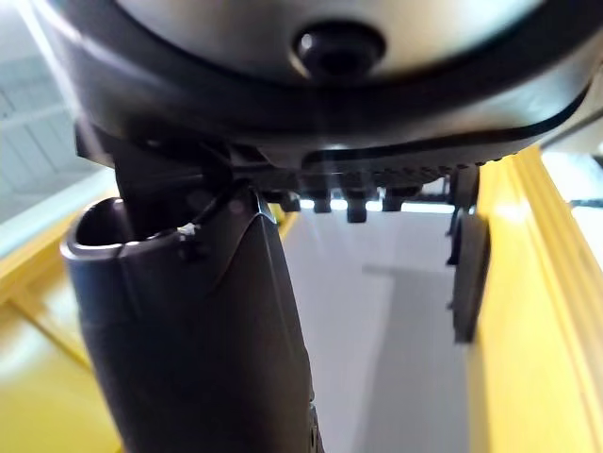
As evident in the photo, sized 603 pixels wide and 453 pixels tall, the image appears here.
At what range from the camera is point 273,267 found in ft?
0.237

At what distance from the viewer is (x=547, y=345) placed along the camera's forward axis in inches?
7.93

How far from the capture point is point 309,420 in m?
0.092

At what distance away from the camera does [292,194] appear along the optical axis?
0.090 m

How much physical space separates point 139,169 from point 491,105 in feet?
0.227

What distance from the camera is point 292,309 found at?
0.083 meters

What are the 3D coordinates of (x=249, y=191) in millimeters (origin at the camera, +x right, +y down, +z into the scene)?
(-14, -9, 67)

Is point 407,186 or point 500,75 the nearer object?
point 500,75

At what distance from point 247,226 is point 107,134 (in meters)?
0.035

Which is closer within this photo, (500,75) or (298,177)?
(500,75)

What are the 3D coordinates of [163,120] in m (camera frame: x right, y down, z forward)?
(-0.027, -0.021, 0.053)

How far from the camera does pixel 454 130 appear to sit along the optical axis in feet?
0.178

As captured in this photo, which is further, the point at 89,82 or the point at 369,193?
the point at 369,193

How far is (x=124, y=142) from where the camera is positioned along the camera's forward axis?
0.061 metres

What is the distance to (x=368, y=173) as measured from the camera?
72 millimetres

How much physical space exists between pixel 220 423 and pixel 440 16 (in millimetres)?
86

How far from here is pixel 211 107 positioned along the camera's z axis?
4.9 centimetres

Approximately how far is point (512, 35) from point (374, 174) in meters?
0.036

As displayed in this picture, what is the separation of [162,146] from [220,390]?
53 millimetres

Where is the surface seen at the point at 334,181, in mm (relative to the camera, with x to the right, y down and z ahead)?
(8, -13, 78)

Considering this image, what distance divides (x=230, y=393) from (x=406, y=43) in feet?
0.239
